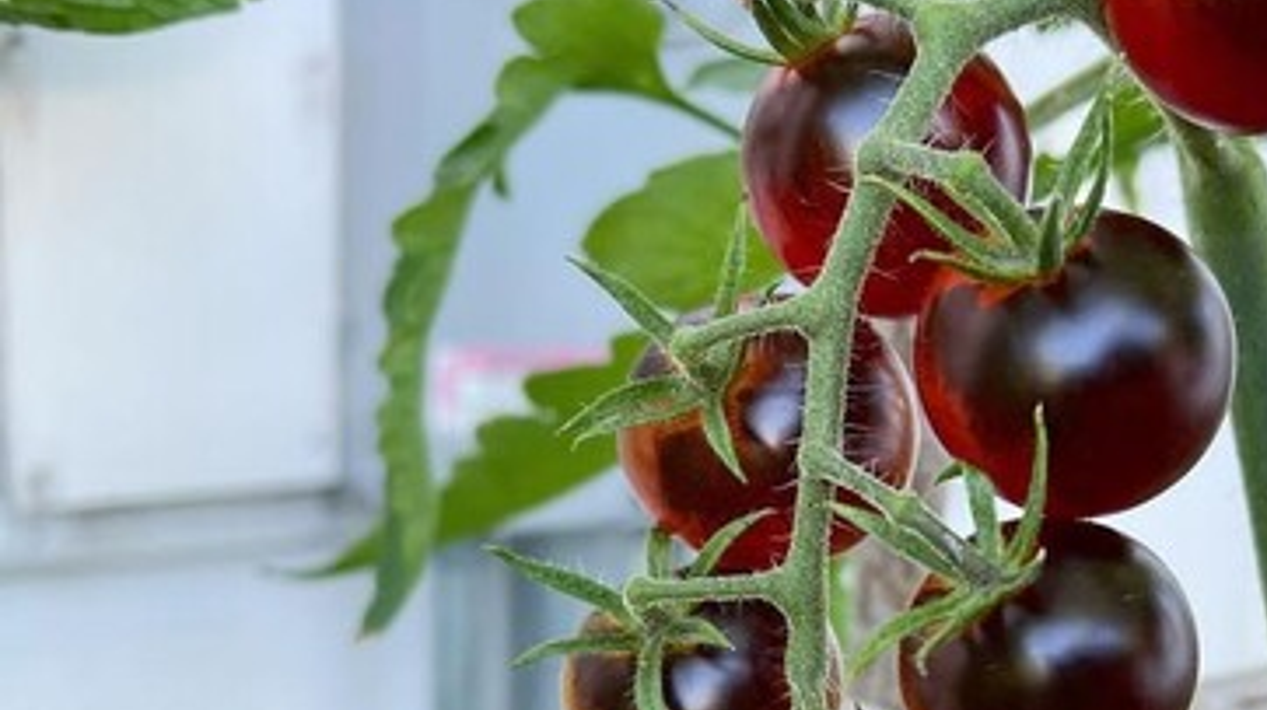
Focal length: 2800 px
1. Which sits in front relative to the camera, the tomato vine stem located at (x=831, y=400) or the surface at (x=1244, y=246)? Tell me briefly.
the tomato vine stem located at (x=831, y=400)
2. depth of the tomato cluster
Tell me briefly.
Roughly 256 mm.
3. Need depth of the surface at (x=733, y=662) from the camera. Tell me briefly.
Approximately 271 mm.
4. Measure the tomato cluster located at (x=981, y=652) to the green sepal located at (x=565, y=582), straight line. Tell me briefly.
39 mm or so.
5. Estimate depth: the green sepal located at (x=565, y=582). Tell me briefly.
Somewhere near 256 mm.
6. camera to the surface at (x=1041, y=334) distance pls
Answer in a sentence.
The camera is 249 mm from the surface at (x=1041, y=334).
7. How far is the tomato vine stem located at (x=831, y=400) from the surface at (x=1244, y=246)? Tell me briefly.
Looks like 87 mm.
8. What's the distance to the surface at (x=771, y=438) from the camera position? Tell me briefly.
268 mm from the camera.
